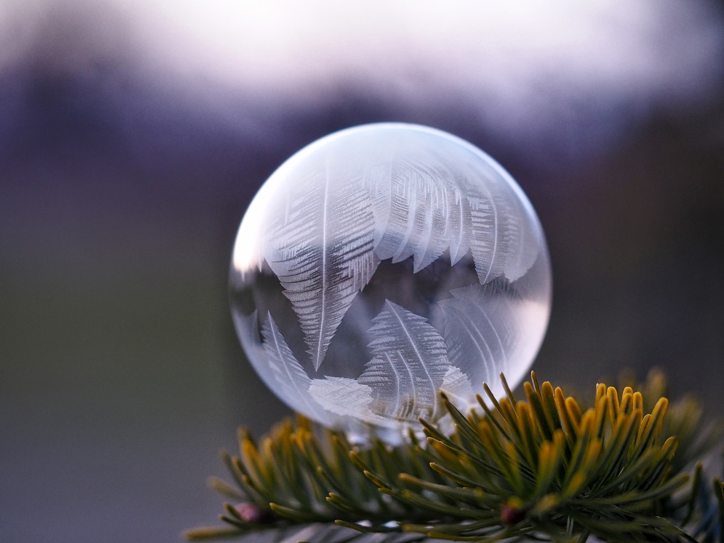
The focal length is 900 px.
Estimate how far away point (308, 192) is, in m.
0.127
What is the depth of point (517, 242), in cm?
13.0
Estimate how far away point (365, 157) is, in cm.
12.9
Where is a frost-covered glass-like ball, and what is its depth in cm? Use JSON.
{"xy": [389, 277], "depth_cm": 12.4}
